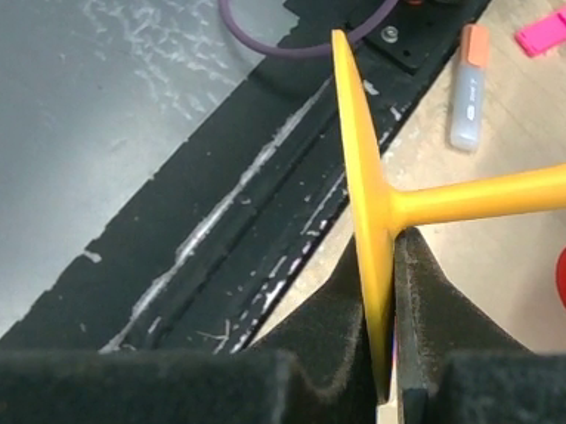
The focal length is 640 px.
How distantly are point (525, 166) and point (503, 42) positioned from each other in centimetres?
12.2

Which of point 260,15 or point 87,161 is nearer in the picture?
point 87,161

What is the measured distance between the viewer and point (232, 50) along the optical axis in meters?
0.481

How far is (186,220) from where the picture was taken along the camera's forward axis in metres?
0.428

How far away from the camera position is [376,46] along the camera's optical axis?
0.500 m

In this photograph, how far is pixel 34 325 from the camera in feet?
1.291

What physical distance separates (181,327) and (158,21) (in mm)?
223

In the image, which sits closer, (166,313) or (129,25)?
(166,313)

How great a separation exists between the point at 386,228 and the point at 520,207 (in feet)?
0.094

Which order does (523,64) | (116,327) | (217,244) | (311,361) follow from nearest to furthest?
1. (311,361)
2. (116,327)
3. (217,244)
4. (523,64)

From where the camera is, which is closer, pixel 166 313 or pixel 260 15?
pixel 166 313

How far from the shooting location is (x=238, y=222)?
435mm

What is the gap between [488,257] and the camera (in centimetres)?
45.7

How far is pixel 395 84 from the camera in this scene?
0.497 meters

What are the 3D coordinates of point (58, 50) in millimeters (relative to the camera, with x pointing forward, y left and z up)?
(460, 150, 110)

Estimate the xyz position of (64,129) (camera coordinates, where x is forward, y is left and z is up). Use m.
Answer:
(0.439, 0.138, 0.054)

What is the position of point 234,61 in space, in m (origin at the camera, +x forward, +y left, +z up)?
(0.478, 0.034, 0.111)

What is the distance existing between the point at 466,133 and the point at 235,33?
19.0 cm

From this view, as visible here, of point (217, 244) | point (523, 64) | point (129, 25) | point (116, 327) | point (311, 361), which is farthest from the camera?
point (523, 64)

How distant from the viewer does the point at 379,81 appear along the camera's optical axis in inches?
19.47

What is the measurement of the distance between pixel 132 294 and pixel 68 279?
0.037 meters

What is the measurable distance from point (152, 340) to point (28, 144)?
5.82 inches

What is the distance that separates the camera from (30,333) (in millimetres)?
391
